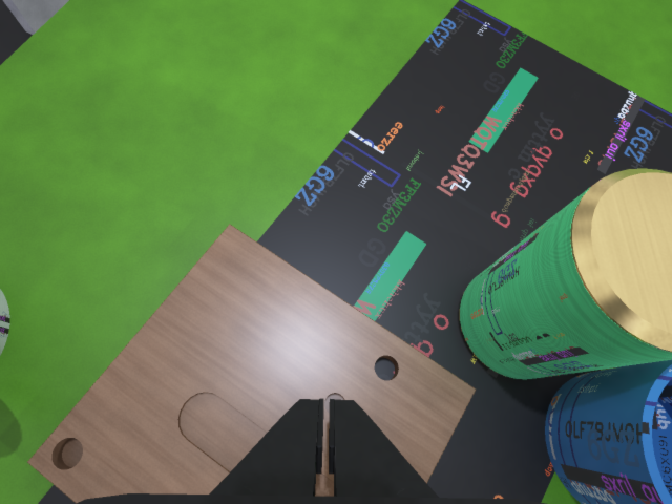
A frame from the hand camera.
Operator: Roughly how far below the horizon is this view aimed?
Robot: Approx. 70°
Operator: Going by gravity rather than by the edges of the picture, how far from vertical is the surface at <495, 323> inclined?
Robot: Approx. 0°
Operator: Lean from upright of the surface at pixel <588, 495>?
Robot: Approx. 2°
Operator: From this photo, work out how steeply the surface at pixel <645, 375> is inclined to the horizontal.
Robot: Approx. 89°
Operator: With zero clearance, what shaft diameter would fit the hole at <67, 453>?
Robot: Approx. 0.014 meters
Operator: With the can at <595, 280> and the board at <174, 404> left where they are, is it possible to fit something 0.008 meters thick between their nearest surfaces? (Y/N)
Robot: Y
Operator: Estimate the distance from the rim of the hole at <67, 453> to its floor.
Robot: Approx. 0.009 meters
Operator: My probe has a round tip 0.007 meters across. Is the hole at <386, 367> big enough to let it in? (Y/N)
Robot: Y
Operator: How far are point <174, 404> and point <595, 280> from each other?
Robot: Approx. 0.195 meters
